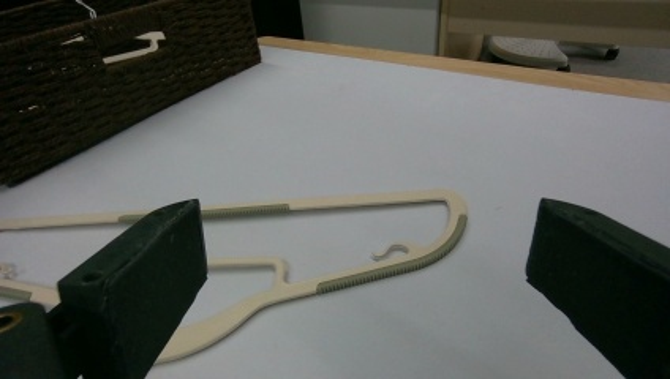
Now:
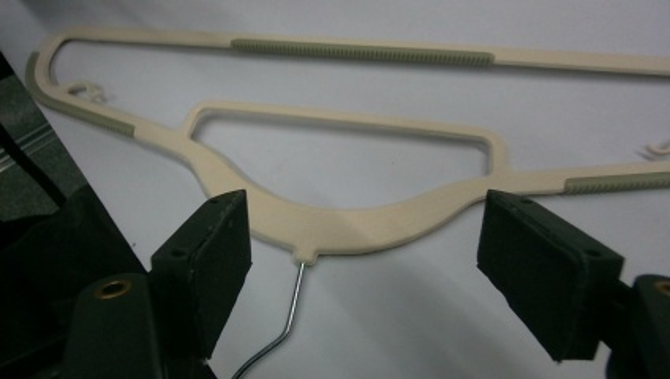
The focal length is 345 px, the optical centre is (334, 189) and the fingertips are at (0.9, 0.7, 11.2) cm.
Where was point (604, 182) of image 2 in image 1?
[342, 281]
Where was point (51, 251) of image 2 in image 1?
out of view
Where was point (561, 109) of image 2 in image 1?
[330, 234]
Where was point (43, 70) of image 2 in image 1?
out of view
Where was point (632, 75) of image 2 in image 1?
[377, 204]
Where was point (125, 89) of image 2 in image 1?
[34, 264]
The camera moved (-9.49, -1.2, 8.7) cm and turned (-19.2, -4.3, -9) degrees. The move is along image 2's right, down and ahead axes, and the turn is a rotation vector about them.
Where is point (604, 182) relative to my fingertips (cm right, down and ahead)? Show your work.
Match in image 1: (342, 281)
Lens distortion: small
With the camera's turn undone = (342, 281) rotated by (19.2, 4.3, 9) degrees = (362, 166)
Parallax in x = 362 − 604 = -242 px
Pixels from centre = 362 − 334 = 28 px
Depth = (focal length × move right − pixels from centre × move ahead) / parallax = (345 × (-9.49) − 28 × 8.7) / (-242) = (-3274.05 − 243.6) / (-242) = -3517.65 / (-242) = 14.5 cm
Right of the camera ≈ 11.5 cm
Down from the camera ≈ -0.3 cm
From the fingertips = (right, down, depth) − fingertips = (11.5, -0.3, 14.5) − (0.9, 0.7, 11.2) = (10.6, -1.0, 3.3) cm
Between the fingers? no
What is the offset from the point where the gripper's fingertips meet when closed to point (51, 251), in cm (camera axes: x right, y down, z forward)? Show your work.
Match in image 1: out of view, so can't triangulate
Depth ≈ 25.8 cm
Right of the camera ≈ -21.4 cm
Down from the camera ≈ 4.8 cm
From the fingertips = (right, down, depth) − fingertips = (-21.4, 4.8, 25.8) − (0.9, 0.7, 11.2) = (-22.3, 4.1, 14.6) cm
Between the fingers? no
